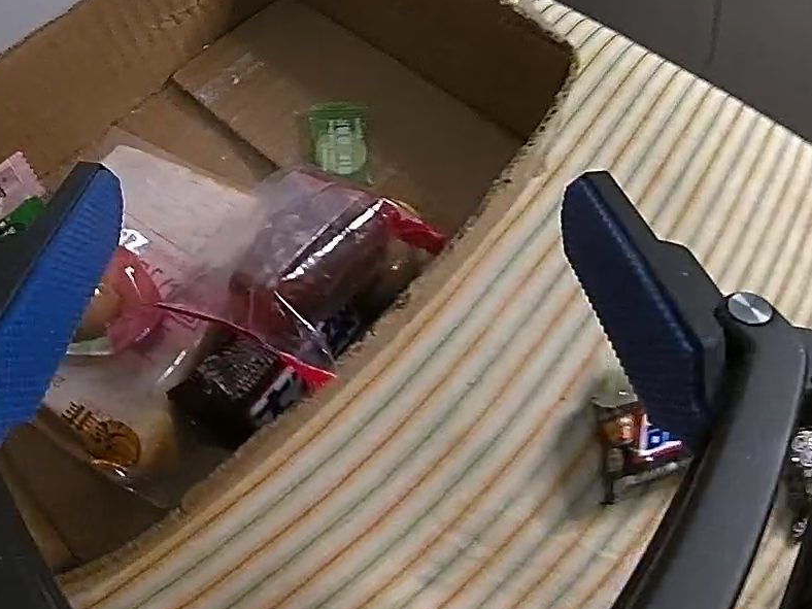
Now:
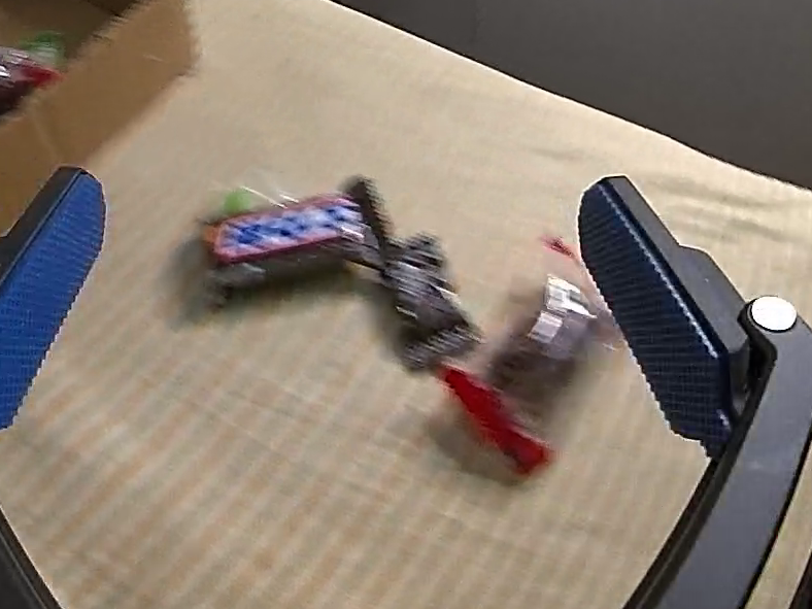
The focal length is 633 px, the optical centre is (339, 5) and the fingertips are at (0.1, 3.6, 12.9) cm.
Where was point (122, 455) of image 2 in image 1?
out of view
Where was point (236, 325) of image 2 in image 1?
[629, 519]
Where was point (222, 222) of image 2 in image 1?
[626, 409]
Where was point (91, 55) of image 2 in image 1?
[487, 210]
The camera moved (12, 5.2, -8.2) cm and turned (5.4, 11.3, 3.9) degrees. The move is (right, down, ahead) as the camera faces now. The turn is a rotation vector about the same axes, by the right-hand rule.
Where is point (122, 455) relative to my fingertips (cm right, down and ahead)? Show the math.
In image 1: out of view, so can't triangulate
Depth by eye: about 17.4 cm
Right of the camera: about -7.8 cm
Down from the camera: about 16.2 cm
From the fingertips = (right, down, depth) - fingertips = (-7.8, 16.2, 17.4) - (0.1, 3.6, 12.9) = (-7.9, 12.6, 4.5) cm
Between the fingers? no
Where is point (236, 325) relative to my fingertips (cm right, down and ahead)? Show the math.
In image 1: (629, 519)
Lens distortion: too large to triangulate
Depth by eye: about 22.2 cm
Right of the camera: about -4.0 cm
Down from the camera: about 12.5 cm
From the fingertips = (right, down, depth) - fingertips = (-4.0, 12.5, 22.2) - (0.1, 3.6, 12.9) = (-4.1, 8.9, 9.3) cm
Between the fingers? no
